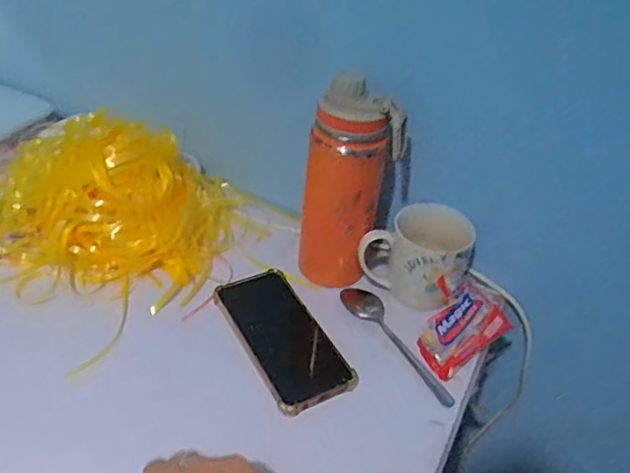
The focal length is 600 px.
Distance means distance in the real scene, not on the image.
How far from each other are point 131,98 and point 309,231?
40.6cm

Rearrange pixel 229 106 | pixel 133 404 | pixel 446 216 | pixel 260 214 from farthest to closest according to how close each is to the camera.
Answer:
pixel 229 106 > pixel 260 214 > pixel 446 216 > pixel 133 404

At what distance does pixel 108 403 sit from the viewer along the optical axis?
55.6 cm

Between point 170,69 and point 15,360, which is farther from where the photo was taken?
point 170,69

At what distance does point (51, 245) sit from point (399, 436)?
0.407 m

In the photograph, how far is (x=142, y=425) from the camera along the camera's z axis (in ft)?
1.811

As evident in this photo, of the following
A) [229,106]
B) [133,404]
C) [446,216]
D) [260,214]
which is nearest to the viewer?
[133,404]

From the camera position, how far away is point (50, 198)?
0.641m

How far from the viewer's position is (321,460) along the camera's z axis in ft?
1.815

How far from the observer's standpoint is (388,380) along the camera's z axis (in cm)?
56.2

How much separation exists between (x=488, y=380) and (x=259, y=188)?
405 millimetres

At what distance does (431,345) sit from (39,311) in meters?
0.395

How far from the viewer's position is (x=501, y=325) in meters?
0.610

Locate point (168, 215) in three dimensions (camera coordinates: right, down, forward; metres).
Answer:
(-0.161, -0.023, 0.656)

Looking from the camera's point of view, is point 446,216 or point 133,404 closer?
point 133,404

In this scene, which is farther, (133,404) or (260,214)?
(260,214)

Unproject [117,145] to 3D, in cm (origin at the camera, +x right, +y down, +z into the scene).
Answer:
(-21.4, -9.8, 64.8)

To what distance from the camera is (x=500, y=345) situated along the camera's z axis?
2.387ft

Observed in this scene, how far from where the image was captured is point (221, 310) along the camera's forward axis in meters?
0.614

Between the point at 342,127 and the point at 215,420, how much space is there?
11.77 inches

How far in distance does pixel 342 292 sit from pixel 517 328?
213mm

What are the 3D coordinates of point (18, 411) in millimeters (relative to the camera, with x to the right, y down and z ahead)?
(-260, 154, 526)

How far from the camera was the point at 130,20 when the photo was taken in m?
0.825
